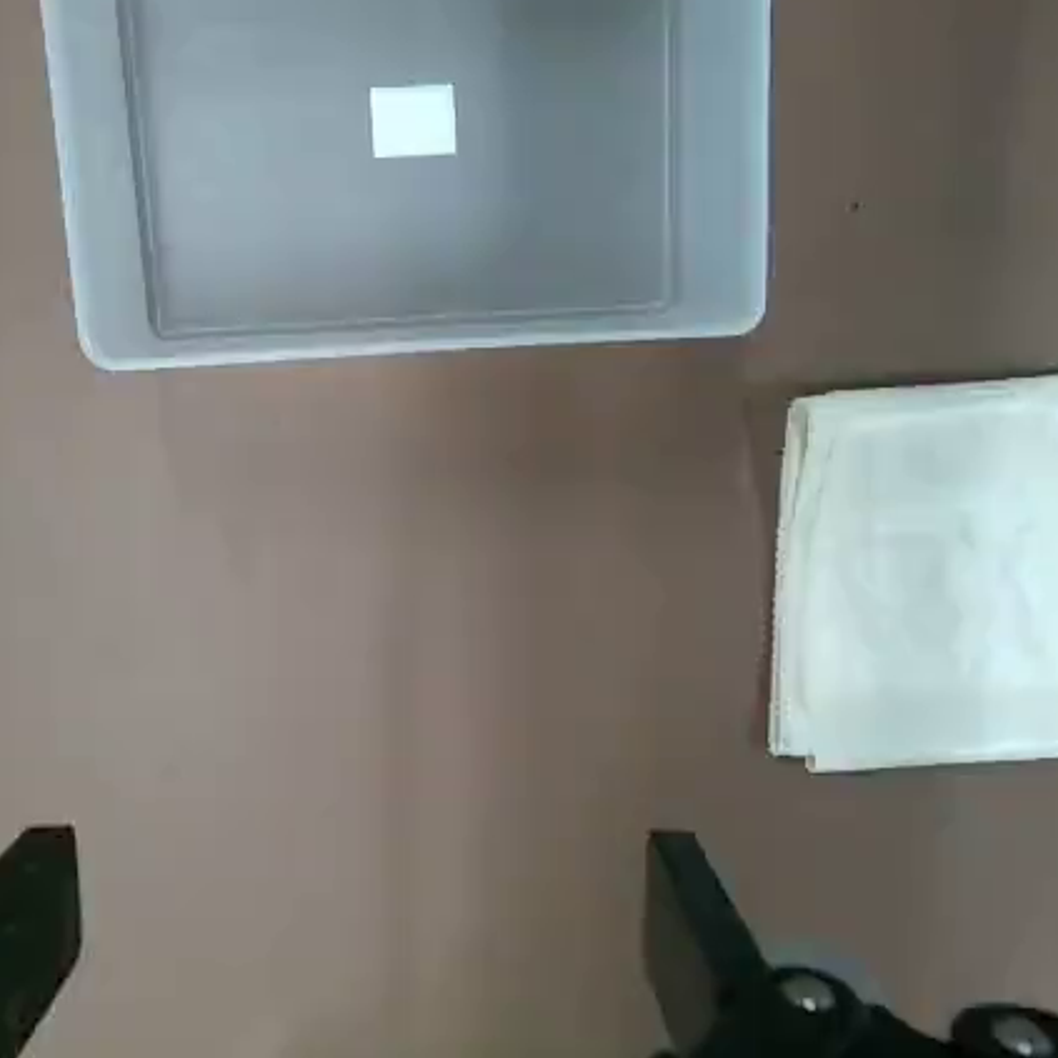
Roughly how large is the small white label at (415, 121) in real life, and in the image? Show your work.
Physical span: about 4.5 cm
Endpoints: (370, 125), (453, 119)
Span in pixels = sqrt((453 - 370)^2 + (125 - 119)^2) = 83 px
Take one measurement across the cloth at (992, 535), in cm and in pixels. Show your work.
Physical span: about 23.5 cm
Endpoints: (992, 383), (992, 759)
Span in pixels = 759 - 383 = 376 px
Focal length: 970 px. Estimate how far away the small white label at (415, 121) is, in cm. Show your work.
Distance from the camera = focal length * physical span / span in pixels = 970 * 4.5 / 83 = 52.6 cm
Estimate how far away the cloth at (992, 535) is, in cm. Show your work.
Distance from the camera = focal length * physical span / span in pixels = 970 * 23.5 / 376 = 60.6 cm
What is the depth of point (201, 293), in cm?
54.5
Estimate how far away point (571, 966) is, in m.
0.642
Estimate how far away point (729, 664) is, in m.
0.605
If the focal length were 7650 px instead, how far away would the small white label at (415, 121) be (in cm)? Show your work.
Distance from the camera = focal length * physical span / span in pixels = 7650 * 4.5 / 83 = 414.8 cm
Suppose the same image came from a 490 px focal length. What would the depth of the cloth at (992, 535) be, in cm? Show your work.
Distance from the camera = focal length * physical span / span in pixels = 490 * 23.5 / 376 = 30.6 cm
